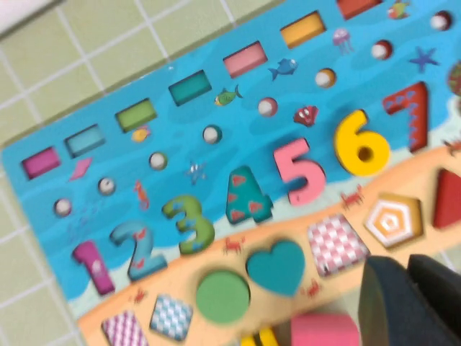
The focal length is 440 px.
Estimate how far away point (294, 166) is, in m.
0.264
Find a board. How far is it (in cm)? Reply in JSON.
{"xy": [210, 202], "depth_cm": 27.8}
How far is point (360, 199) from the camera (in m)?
0.270
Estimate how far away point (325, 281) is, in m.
0.274
